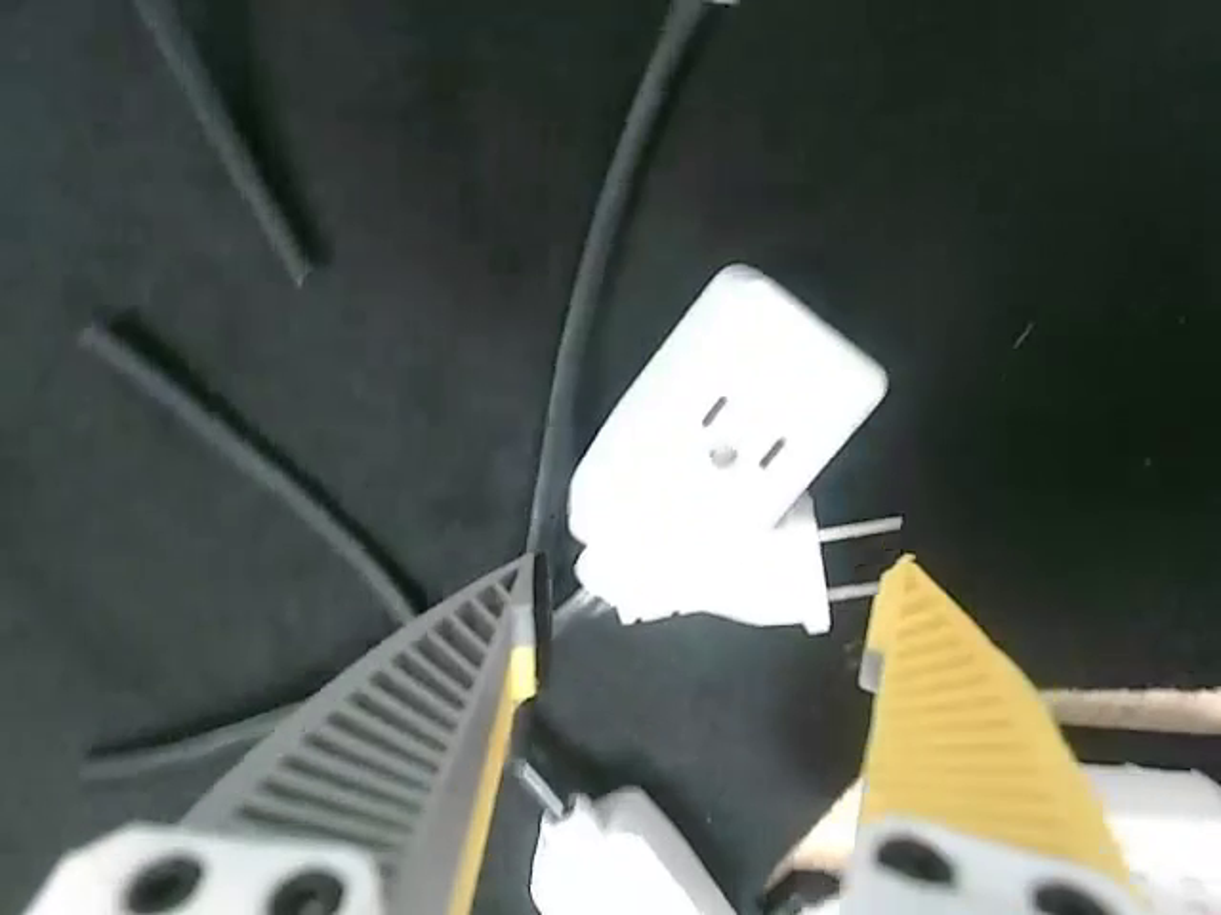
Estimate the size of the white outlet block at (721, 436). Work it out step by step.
Actual size ≈ 4.9 cm
Endpoints: (642, 542), (813, 315)
Size in the image = √((813 - 642)² + (542 - 315)²) = 284 px
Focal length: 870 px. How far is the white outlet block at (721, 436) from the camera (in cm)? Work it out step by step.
Depth = focal length · actual size / size in the image = 870 · 4.9 / 284 = 15.0 cm
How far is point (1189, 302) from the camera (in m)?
0.145
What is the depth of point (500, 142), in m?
0.142
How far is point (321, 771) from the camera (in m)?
0.086
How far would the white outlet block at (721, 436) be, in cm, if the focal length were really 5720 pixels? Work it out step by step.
Depth = focal length · actual size / size in the image = 5720 · 4.9 / 284 = 98.7 cm
